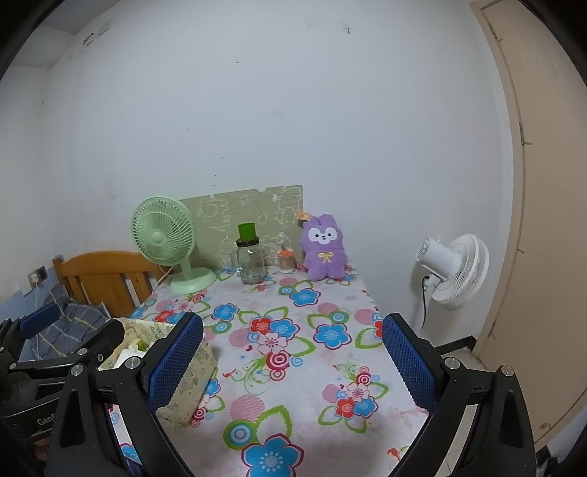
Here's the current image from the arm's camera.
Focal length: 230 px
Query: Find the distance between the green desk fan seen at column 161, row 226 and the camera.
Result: 55.7 centimeters.
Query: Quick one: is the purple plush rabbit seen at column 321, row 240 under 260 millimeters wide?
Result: Yes.
